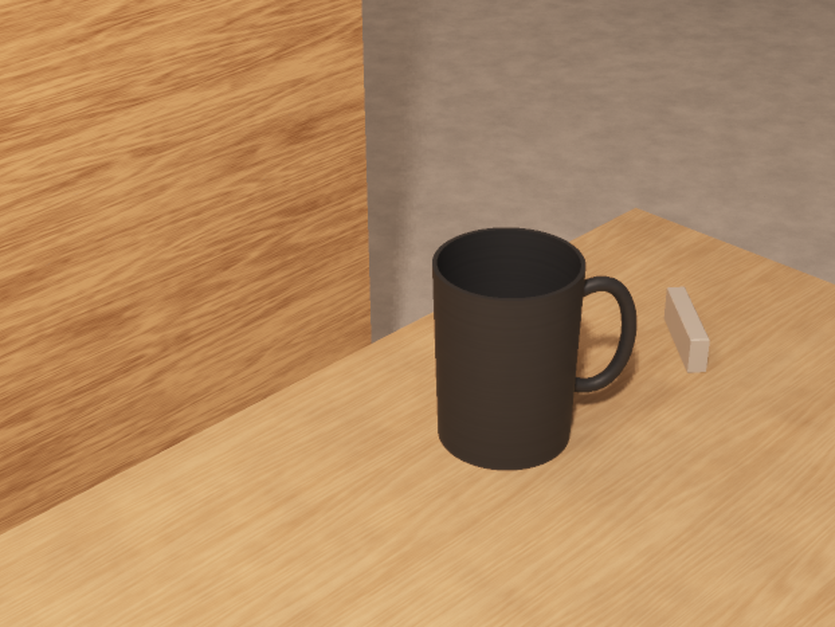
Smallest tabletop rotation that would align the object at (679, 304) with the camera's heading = 4 deg
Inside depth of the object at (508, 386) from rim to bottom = 13 cm
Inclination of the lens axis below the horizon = 31 deg
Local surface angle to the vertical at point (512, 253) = 1 deg
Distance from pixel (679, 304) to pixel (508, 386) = 21 cm
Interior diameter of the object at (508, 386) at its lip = 9 cm
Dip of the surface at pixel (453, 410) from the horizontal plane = 88 deg
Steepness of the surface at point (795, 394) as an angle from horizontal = 0 deg
